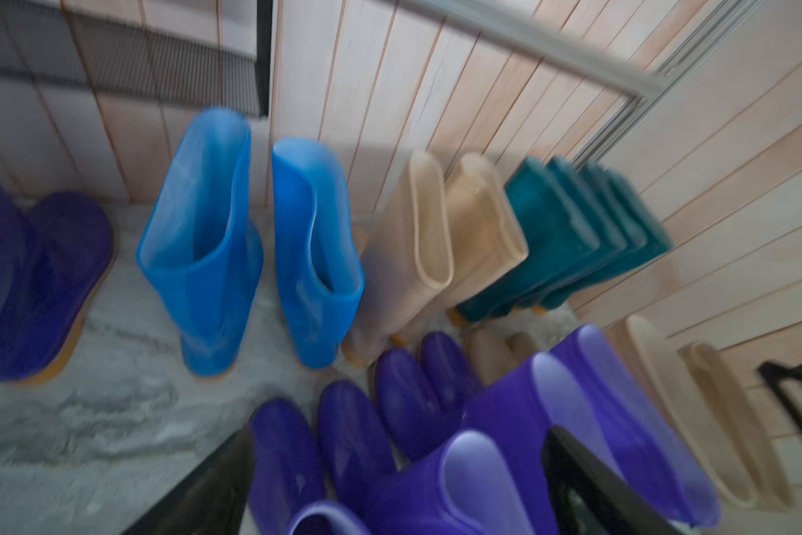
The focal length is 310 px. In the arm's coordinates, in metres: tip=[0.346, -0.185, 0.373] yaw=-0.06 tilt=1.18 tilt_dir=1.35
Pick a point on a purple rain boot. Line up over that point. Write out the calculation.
Purple rain boot: at (356, 447)
Where the gripper would land: (295, 502)
Gap right in the image ~ 0.060 m
Gap up in the image ~ 0.051 m
Image right, in the arm's axes = (cos(yaw), sin(yaw)) = (cos(-0.06), sin(-0.06)) = (0.998, -0.060)
Image up, in the arm's axes = (-sin(yaw), cos(yaw)) = (0.060, 0.998)
Move = gap right * image right + gap up * image up = 0.060 * (0.998, -0.060) + 0.051 * (0.060, 0.998) = (0.063, 0.047) m
Goal = tip + move = (0.346, -0.185) + (0.063, 0.047) = (0.409, -0.138) m
Distance to move = sqrt(0.063**2 + 0.047**2) = 0.079 m
Lined up before moving (within 0.02 m)? 0.079 >= 0.02, so no
